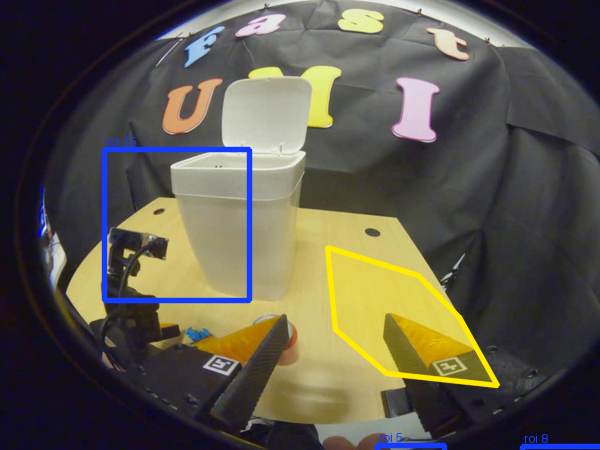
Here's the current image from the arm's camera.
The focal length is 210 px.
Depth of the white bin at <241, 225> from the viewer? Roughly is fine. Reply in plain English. The camera is 11 inches from the white bin at <241, 225>.
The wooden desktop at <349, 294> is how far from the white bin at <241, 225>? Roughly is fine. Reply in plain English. I get 11 inches.
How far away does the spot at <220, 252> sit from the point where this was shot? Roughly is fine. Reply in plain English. The depth is 12 inches.
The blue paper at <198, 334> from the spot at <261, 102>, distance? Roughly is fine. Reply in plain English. It's about 20 inches.
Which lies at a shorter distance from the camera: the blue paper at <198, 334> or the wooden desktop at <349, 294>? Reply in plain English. The blue paper, it seems.
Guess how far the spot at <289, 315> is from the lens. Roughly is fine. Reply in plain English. Approximately 14 inches.
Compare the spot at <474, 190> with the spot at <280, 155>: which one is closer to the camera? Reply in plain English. Should be the spot at <280, 155>.
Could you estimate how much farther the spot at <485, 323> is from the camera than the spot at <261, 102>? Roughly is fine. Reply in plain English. Roughly 5 inches farther from the camera.
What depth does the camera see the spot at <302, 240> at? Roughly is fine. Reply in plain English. Its depth is about 23 inches.
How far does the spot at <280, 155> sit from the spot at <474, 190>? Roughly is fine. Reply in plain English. Around 30 inches, point to point.
